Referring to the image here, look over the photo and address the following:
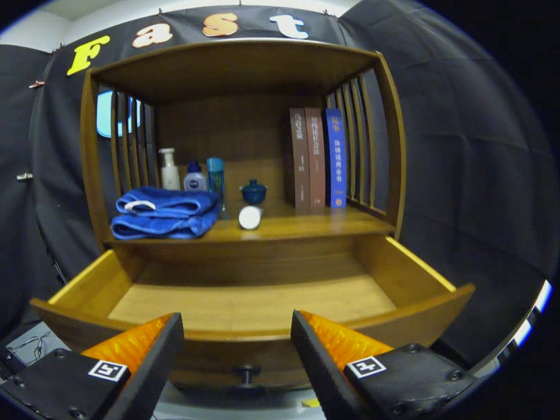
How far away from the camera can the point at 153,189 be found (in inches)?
17.10

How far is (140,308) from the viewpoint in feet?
0.97

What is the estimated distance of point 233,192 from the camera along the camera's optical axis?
679mm

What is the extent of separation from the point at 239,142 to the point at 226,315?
535mm

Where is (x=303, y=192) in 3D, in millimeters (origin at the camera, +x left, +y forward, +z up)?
(-56, 532, 47)

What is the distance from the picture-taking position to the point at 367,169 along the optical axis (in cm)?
48.6

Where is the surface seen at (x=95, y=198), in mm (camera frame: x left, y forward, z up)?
(316, 300, 29)

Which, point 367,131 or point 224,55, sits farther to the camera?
point 367,131

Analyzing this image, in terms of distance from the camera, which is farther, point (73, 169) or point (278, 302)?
point (73, 169)

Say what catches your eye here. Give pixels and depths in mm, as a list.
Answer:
- folded blue towel (165, 212): 343 mm
- drawer (246, 307): 336 mm
- taller teal bottle (216, 178): 524 mm
- wooden cabinet (91, 158): 279 mm
- little blue lidded cup (253, 192): 556 mm
- white pump bottle (169, 170): 508 mm

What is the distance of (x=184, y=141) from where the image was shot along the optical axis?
2.017 ft

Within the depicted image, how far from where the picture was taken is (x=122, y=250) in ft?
1.14

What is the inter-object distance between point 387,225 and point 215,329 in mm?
356

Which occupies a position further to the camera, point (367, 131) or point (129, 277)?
point (367, 131)

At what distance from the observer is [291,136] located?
501 mm

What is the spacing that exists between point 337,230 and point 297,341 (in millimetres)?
278

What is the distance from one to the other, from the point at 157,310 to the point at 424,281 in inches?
16.73

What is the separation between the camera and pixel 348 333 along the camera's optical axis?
0.338 ft
